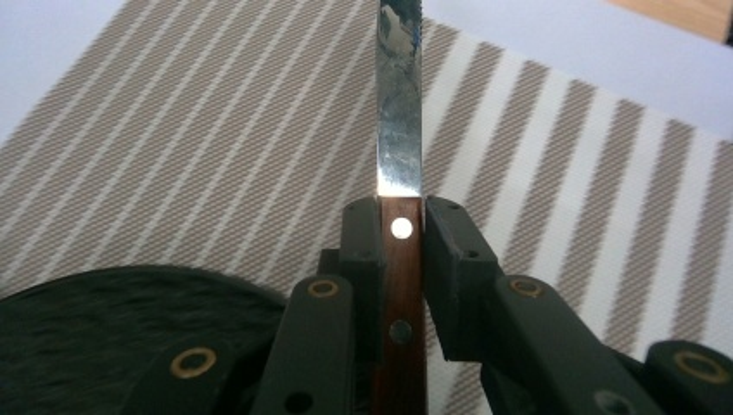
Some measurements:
> Tell me how far into the scene the steel blade at <398, 104> sits, measured from the camera.
9.7 cm
> I need the depth offset of the striped placemat at <216, 147> relative to pixel <510, 360>, please.
9.5 cm
> Pixel <414, 42> vs pixel <343, 291>, which is nearer the lens?
pixel <343, 291>
> Between pixel <605, 291> and pixel <439, 44>, what's closest to the camera?
pixel <605, 291>
> For pixel <408, 310> and pixel <336, 241>, whose distance to the camera is larger?
pixel <336, 241>
> Give an estimate of the distance between the striped placemat at <216, 147> and pixel <408, 310>.
11.1 cm
